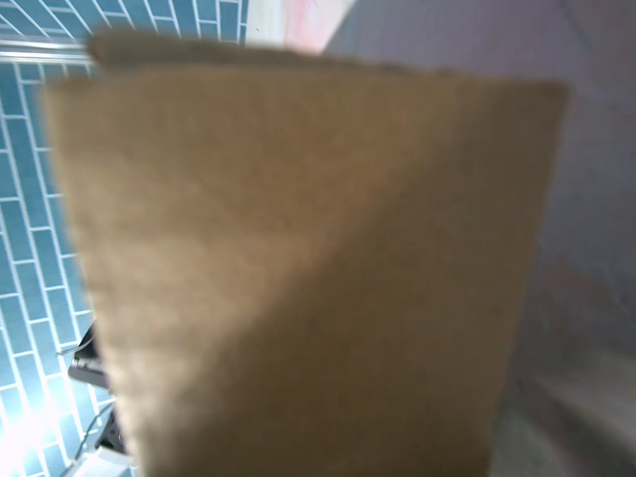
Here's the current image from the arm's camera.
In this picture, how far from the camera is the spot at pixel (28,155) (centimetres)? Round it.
around 59 cm
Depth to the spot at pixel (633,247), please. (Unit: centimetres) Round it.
around 6 cm
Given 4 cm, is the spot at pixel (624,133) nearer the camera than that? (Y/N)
N
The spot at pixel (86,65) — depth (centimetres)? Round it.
around 61 cm
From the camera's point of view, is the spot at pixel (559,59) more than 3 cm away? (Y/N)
Y
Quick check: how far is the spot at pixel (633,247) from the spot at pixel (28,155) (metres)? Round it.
around 0.88 m
